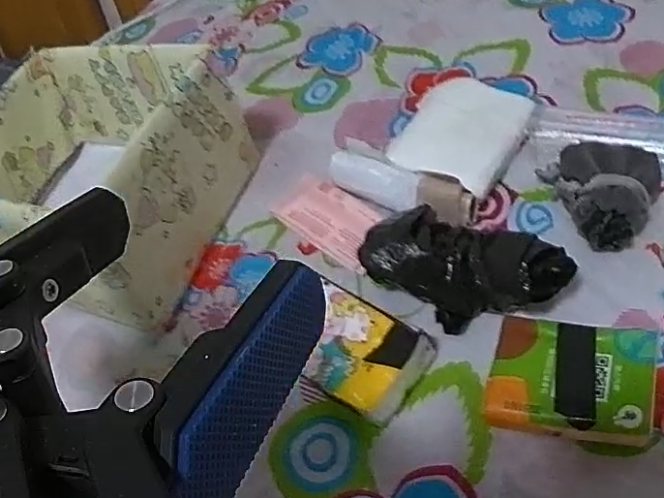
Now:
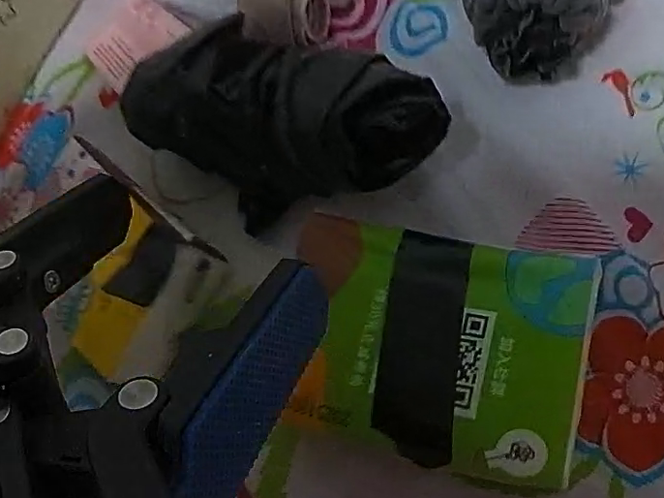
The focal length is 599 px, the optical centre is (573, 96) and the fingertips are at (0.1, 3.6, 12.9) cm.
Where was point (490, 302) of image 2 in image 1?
[608, 350]
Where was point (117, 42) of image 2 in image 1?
[312, 211]
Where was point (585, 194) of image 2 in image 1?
[643, 306]
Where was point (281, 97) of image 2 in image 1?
[475, 257]
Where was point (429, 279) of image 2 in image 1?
[576, 343]
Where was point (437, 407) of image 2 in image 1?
[586, 401]
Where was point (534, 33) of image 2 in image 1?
[612, 224]
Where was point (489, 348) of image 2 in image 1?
[610, 370]
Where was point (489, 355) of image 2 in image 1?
[610, 373]
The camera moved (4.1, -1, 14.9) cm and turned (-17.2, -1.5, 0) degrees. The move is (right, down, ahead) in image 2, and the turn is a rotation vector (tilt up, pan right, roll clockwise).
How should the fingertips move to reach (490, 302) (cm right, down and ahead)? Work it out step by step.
Match in image 1: (608, 350)
Lens distortion: too large to triangulate
Depth by eye ~ 12.3 cm
Right of the camera ~ -1.8 cm
Down from the camera ~ 4.5 cm
Offset = (right, down, depth) - fingertips = (-1.8, 4.5, 12.3) - (0.1, 3.6, 12.9) = (-1.9, 0.9, -0.6) cm
Is that point where the fingertips would close? yes
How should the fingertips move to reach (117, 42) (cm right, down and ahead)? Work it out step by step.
Match in image 1: (312, 211)
Lens distortion: too large to triangulate
Depth by eye ~ 19.8 cm
Right of the camera ~ -19.3 cm
Down from the camera ~ -2.3 cm
Offset = (right, down, depth) - fingertips = (-19.3, -2.3, 19.8) - (0.1, 3.6, 12.9) = (-19.4, -5.9, 6.9) cm
Is that point where the fingertips would close? no
